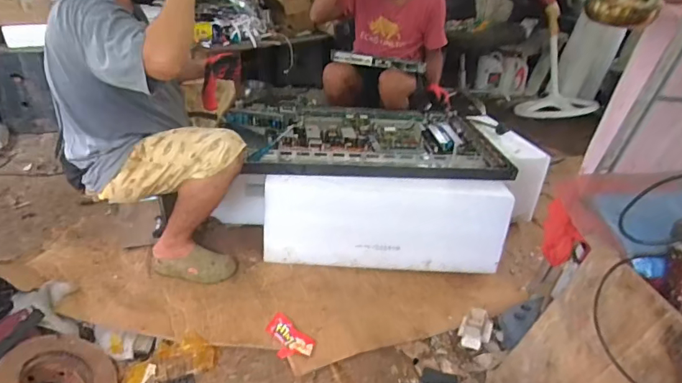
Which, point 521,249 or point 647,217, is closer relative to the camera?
point 647,217

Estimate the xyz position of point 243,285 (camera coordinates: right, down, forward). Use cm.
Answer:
(-30.8, 29.8, 148.1)

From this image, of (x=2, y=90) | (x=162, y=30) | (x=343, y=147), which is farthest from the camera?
(x=2, y=90)

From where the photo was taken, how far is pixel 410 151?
1.710 m

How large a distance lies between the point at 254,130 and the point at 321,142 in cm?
28.6

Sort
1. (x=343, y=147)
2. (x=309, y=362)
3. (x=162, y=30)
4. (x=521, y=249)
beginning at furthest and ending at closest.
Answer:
(x=521, y=249) → (x=343, y=147) → (x=309, y=362) → (x=162, y=30)

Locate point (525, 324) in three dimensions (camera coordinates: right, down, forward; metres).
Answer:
(0.531, 0.383, 1.356)

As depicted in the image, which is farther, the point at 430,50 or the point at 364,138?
the point at 430,50

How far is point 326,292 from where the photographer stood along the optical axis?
146.3 centimetres

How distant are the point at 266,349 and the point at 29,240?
37.63 inches

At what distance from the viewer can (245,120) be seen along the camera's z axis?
69.18 inches

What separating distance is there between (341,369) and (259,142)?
0.906 meters

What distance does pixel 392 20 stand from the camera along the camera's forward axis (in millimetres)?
2344

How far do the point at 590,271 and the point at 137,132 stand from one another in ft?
4.085

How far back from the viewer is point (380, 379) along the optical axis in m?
1.261

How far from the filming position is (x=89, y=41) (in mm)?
1184

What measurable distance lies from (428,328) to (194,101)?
1.125 m

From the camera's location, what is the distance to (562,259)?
3.876 ft

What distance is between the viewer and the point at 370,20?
236.1 centimetres

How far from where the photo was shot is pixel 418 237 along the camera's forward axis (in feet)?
5.370

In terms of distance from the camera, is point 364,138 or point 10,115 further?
point 10,115

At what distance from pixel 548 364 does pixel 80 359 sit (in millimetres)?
1122

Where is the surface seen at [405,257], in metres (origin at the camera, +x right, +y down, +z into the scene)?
(0.227, 0.234, 1.657)
